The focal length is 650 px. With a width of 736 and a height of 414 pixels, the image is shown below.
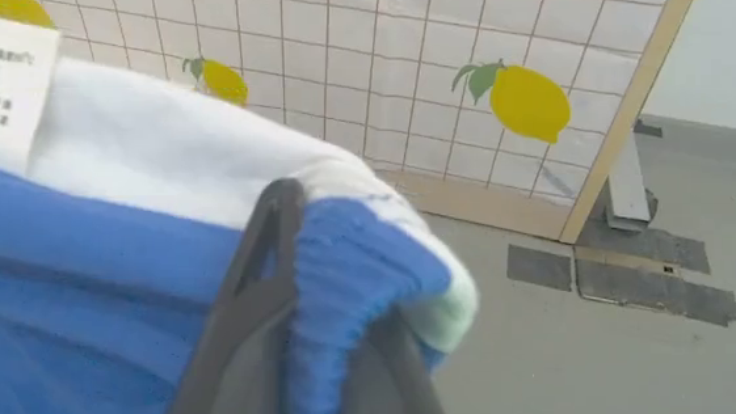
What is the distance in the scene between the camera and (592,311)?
29.69 inches

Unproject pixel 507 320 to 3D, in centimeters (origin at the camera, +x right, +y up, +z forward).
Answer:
(14.8, -11.9, 73.8)

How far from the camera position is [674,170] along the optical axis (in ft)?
2.905

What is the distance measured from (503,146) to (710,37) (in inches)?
10.82

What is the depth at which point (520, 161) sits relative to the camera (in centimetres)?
71.9

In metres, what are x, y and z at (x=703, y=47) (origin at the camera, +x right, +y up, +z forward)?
(0.379, 0.183, 0.769)

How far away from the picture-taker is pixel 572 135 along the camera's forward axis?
2.221ft

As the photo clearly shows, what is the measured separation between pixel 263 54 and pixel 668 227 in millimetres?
525

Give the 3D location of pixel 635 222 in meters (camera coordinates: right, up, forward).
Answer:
(0.288, -0.014, 0.750)

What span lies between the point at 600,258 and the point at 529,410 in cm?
21.7

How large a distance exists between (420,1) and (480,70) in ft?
0.303

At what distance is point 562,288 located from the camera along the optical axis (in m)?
0.769

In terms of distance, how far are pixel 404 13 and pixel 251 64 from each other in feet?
0.603

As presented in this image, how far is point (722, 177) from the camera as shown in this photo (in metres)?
0.883

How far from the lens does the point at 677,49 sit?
0.776m

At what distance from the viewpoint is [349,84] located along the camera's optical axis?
2.255 feet

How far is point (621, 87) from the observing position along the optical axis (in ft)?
2.053
